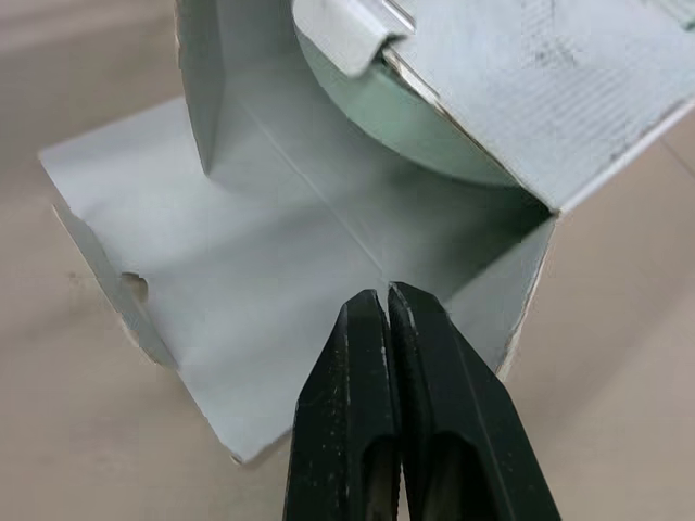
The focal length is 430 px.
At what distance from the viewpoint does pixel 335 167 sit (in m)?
0.17

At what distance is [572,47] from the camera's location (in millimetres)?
100

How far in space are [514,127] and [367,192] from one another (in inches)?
2.94

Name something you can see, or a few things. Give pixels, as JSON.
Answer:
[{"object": "pale green fan", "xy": [414, 121]}]

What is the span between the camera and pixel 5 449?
4.17 inches

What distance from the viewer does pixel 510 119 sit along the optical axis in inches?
3.79

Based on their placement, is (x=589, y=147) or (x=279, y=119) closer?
(x=589, y=147)

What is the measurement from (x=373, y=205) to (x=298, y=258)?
0.119 feet

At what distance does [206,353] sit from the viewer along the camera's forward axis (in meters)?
0.13

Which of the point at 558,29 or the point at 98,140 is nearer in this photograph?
the point at 558,29

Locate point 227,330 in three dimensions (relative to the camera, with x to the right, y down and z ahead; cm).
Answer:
(-3.8, 2.2, 13.3)

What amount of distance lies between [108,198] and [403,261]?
0.10 meters

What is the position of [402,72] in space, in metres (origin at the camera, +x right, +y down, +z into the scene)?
(0.013, -0.045, 0.100)

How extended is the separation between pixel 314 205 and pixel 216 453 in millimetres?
88

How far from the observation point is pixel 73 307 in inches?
4.88

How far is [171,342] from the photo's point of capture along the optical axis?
12.8 centimetres

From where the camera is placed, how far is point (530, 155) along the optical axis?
0.307 ft

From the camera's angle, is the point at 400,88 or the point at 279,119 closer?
the point at 400,88
